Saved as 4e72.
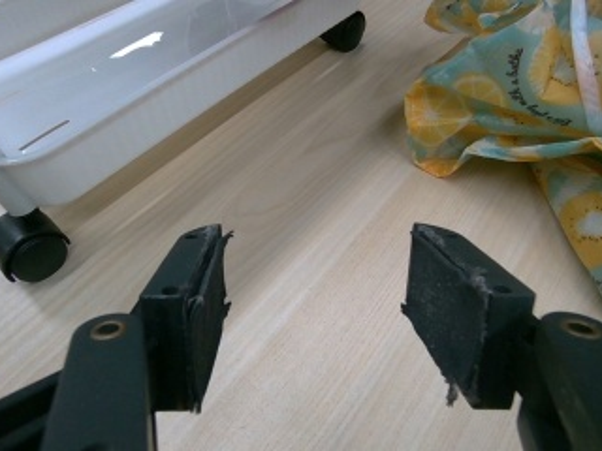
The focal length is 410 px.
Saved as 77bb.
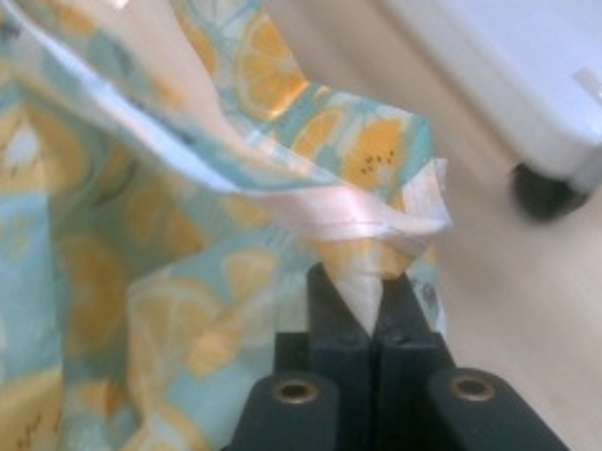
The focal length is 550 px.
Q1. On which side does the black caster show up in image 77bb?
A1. right

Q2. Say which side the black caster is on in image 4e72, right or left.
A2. left

